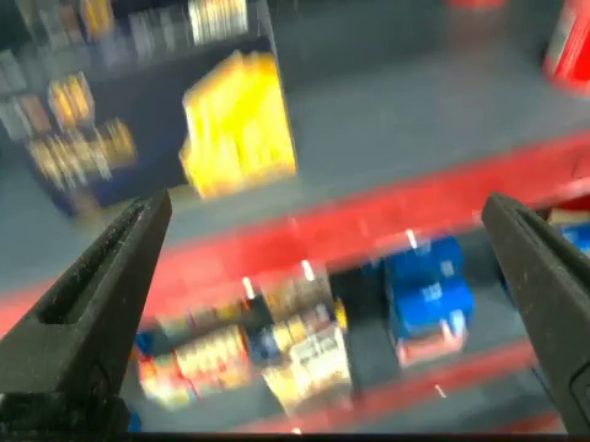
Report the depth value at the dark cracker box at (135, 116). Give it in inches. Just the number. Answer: 9.2
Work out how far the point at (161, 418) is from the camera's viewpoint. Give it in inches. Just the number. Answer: 23.0
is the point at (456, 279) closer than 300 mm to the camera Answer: no
